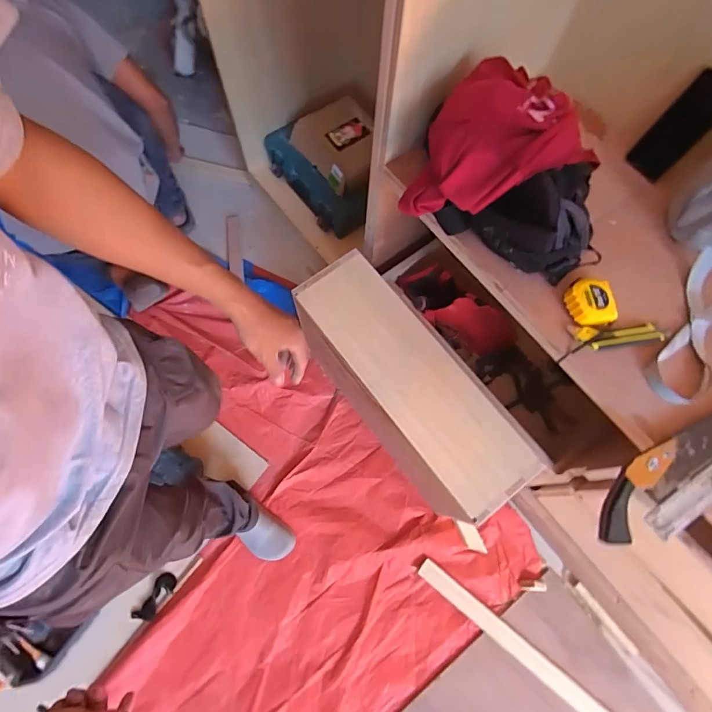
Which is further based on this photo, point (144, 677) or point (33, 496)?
point (144, 677)

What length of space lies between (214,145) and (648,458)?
1.617 m

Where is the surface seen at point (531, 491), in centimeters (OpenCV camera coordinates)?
(44.6, 34.6, 106.6)

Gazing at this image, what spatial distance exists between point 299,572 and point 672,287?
104.5cm

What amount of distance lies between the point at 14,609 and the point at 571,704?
3.818ft

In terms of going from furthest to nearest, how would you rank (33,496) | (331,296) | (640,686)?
(640,686) > (331,296) > (33,496)

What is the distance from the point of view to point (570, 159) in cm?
58.3

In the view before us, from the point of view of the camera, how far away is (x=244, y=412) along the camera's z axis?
1.236m

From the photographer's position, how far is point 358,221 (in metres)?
1.240

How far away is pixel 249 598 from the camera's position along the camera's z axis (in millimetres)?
1090

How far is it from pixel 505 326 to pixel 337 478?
2.074ft

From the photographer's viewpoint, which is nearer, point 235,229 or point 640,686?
point 640,686

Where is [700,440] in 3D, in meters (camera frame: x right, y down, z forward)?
(0.507, 0.124, 0.616)

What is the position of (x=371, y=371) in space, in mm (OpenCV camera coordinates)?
(35, 35, 912)

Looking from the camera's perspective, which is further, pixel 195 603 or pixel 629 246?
pixel 195 603

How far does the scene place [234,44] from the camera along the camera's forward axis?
3.749ft

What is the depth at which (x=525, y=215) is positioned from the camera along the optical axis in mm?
610

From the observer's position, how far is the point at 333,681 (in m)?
1.042

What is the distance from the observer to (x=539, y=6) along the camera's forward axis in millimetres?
717

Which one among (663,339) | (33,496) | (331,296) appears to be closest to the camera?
(33,496)

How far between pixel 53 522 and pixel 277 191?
115.4 centimetres

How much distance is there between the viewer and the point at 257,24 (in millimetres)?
1021

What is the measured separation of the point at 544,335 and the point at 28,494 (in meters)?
0.672
